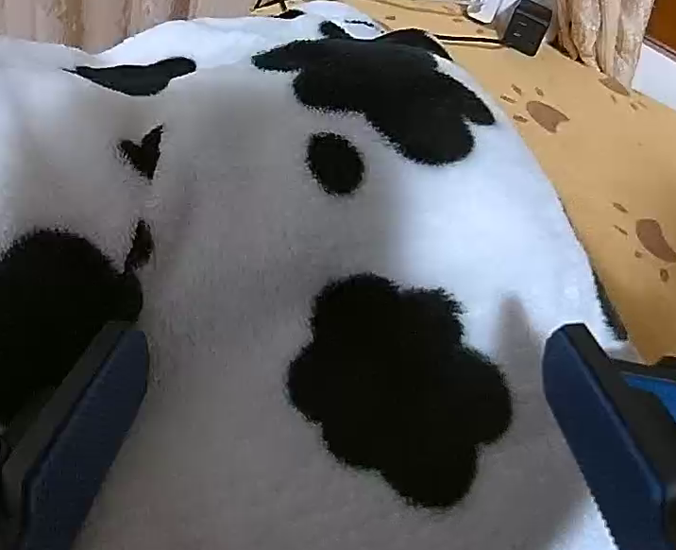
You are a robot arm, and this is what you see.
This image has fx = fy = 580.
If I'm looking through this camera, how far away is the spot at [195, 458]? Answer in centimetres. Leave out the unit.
10.5
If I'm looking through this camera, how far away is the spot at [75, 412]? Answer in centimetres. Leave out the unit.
8.5
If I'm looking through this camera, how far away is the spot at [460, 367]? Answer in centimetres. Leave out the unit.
12.8
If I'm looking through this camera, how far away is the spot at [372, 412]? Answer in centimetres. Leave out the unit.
11.8
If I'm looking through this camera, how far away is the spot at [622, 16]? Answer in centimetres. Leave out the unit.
50.3
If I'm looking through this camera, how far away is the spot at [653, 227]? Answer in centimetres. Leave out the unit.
39.3
